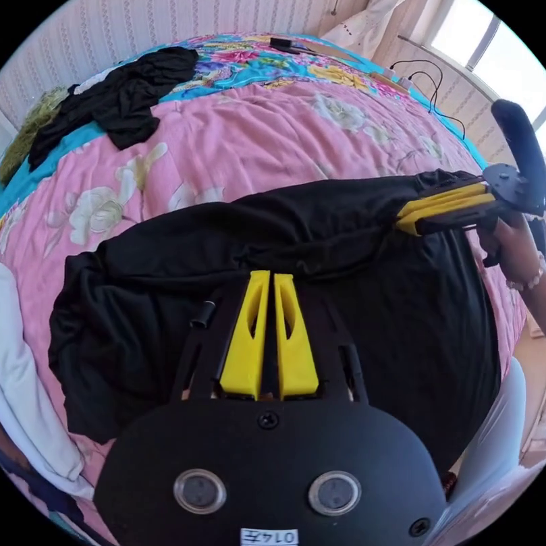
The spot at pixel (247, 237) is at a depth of 20 centimetres.
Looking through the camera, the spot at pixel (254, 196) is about 21 centimetres away.
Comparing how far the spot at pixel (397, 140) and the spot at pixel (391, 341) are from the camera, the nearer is the spot at pixel (391, 341).
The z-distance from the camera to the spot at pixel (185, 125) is 24 centimetres.
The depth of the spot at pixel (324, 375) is 6 centimetres.
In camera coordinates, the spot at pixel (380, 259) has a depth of 22 centimetres.
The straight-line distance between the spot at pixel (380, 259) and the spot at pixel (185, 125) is 36 centimetres.
